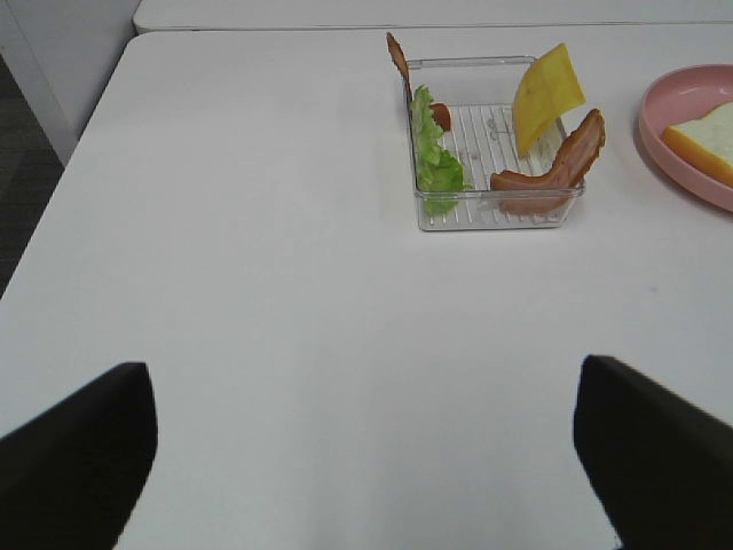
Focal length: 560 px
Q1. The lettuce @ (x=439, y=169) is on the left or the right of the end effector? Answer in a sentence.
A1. With respect to the fingers, the lettuce @ (x=439, y=169) is located on the right.

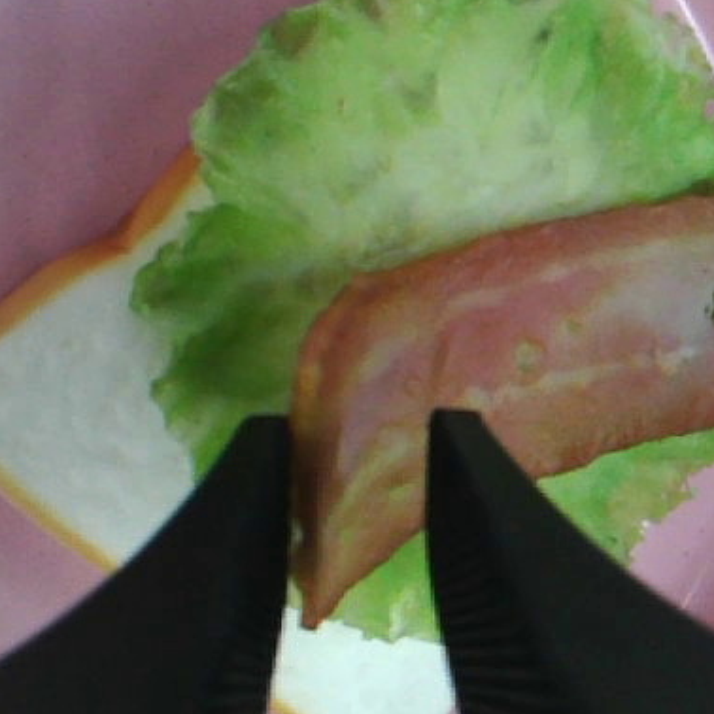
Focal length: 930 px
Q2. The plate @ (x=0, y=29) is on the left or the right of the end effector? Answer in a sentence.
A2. With respect to the fingers, the plate @ (x=0, y=29) is located on the left.

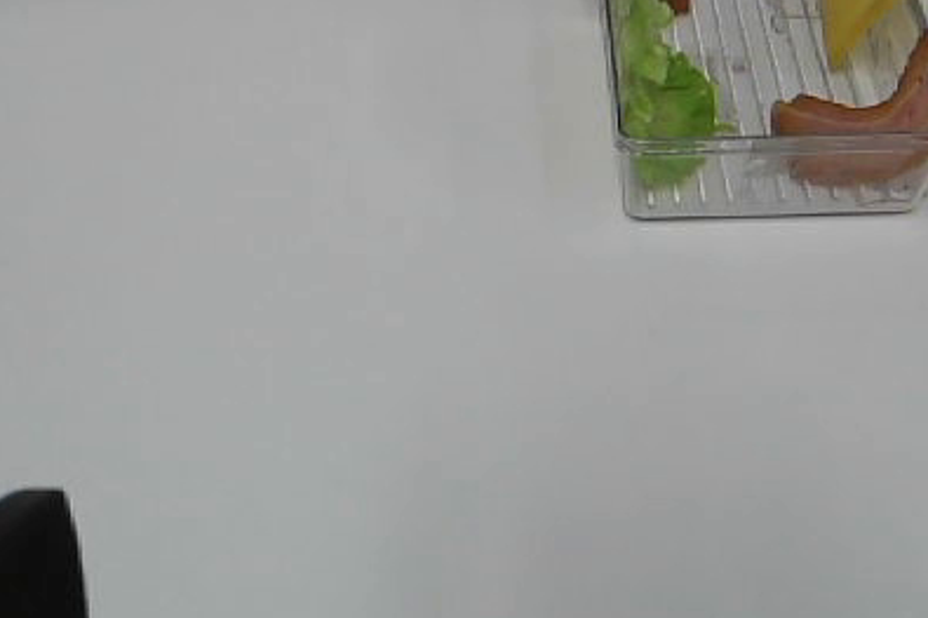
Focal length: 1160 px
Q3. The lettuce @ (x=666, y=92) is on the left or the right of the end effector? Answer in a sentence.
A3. With respect to the fingers, the lettuce @ (x=666, y=92) is located on the right.

